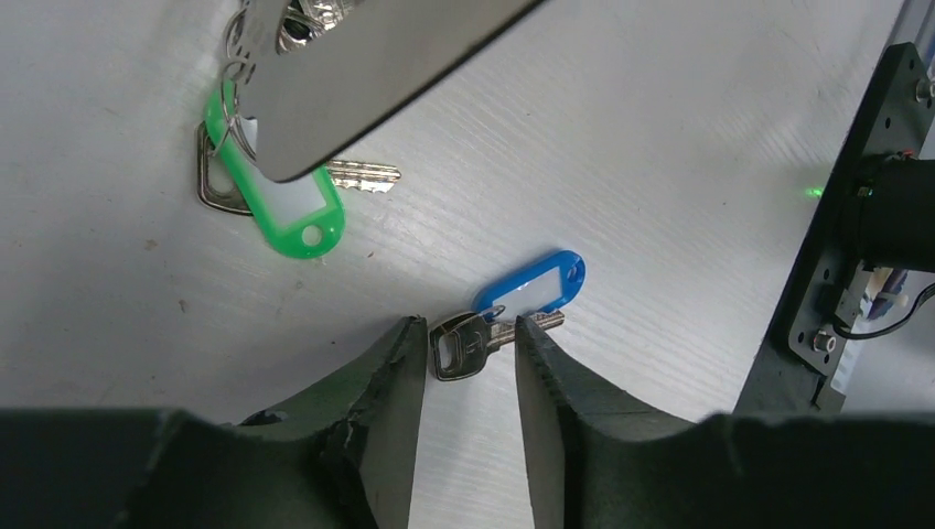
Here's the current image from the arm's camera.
[request] For someone standing behind the camera and facing the same way, is the small silver key at (465, 336) to their right or left of the green tag at (297, 208)?
[reply] right
[request] Which side of the green tag at (297, 208), right or left, should a spoon go if it must sit between the green tag at (297, 208) and the small silver key at (465, 336) in the picture?
[reply] right
